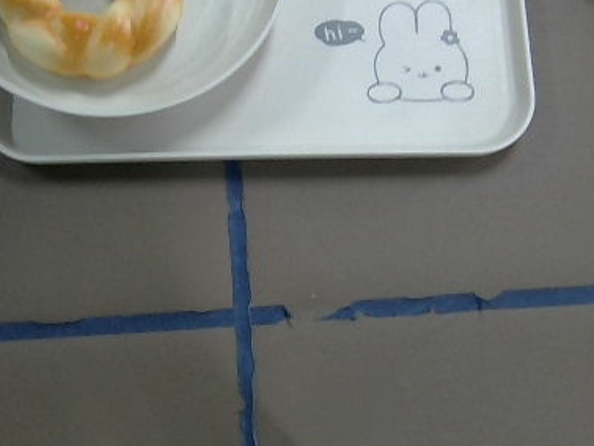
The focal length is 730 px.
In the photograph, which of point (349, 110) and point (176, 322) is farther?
point (349, 110)

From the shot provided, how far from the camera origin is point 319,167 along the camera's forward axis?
1.341ft

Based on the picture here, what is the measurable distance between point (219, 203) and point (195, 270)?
0.040 meters

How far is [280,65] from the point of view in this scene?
421 mm

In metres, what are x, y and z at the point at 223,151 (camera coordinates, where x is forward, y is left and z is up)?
(0.393, 0.040, 0.039)

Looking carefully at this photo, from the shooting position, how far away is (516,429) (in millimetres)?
379

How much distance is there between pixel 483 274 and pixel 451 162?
0.212ft

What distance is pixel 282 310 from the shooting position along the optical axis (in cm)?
38.8

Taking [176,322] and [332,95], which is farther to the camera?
[332,95]

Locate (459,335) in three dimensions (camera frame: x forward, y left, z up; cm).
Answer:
(38.9, -8.5, -5.9)

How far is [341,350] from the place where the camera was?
384 millimetres

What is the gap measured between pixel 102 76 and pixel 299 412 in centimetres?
20.8

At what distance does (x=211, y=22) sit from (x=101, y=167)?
0.345 ft

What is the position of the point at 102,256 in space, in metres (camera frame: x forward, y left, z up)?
(0.390, 0.106, -0.018)

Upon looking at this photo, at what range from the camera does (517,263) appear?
0.400 metres

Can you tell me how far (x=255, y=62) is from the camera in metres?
0.421

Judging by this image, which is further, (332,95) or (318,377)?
(332,95)

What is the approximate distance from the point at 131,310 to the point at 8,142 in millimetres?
118

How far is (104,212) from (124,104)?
0.199 ft

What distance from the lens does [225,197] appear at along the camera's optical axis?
1.318 feet

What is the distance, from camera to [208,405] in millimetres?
374
